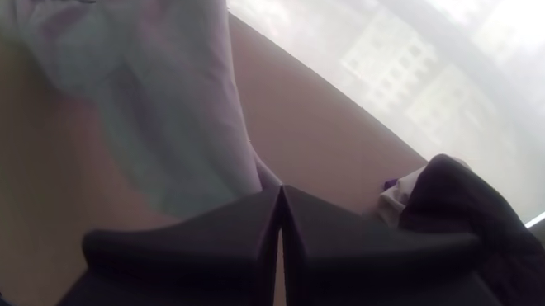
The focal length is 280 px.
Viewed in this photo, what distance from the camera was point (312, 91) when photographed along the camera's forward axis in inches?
17.76

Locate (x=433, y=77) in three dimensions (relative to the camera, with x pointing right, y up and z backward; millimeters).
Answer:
(350, 156, -531)

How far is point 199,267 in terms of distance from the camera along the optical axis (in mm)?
39

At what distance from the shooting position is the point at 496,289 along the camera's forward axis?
0.660ft

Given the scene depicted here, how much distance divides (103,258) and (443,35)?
62.1 cm

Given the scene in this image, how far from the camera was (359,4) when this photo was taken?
528mm

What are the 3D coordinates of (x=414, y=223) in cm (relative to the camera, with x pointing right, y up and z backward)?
(15.1, -8.0, -27.3)

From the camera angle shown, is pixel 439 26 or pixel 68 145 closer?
pixel 68 145

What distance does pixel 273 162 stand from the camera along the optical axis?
346 millimetres

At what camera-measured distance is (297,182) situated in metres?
0.34

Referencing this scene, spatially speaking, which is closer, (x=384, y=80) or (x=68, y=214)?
(x=68, y=214)

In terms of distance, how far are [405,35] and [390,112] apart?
0.19 meters

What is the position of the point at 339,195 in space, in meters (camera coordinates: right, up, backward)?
(0.085, -0.056, -0.355)

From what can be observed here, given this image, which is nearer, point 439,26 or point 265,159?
point 265,159

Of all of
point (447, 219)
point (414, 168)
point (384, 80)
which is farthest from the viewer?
point (384, 80)

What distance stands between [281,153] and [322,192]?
71mm

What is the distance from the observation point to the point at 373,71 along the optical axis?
1.973 feet

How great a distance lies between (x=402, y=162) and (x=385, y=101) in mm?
235

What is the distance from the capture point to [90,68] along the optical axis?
25.9 cm

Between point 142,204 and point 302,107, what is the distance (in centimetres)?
26.8

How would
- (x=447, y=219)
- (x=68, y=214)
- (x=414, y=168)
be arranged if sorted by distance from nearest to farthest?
(x=68, y=214)
(x=447, y=219)
(x=414, y=168)

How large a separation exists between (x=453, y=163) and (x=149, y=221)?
35.1 centimetres

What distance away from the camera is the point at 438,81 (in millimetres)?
527
